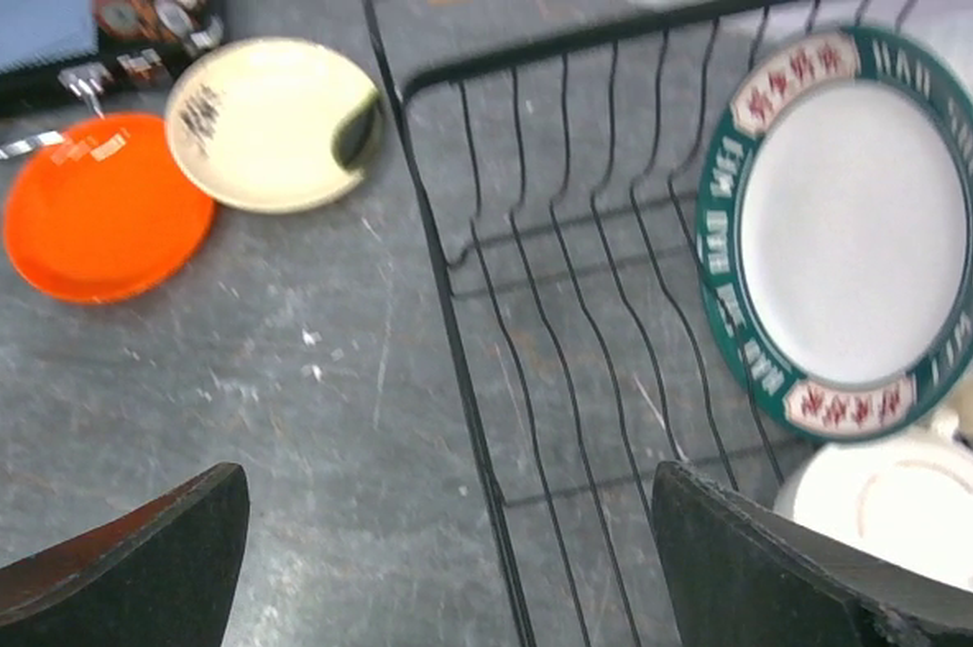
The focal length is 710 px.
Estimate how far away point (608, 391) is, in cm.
44.2
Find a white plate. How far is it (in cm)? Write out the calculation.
Position in the image: (263, 99)
Edges: (166, 109), (335, 134)
Size in the image = √((335 - 166)² + (134 - 109)²) = 171 px
Actual size ≈ 11.7 cm
Distance = focal length × actual size / size in the image = 710 × 11.7 / 171 = 48.6 cm
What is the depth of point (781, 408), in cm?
39.9
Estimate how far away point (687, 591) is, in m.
0.127
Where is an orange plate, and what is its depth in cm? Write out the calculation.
Position in the image: (109, 214)
Edges: (15, 267), (176, 166)
Size in the image = √((176 - 15)² + (267 - 166)²) = 190 px
Actual size ≈ 13.0 cm
Distance = focal length × actual size / size in the image = 710 × 13.0 / 190 = 48.6 cm
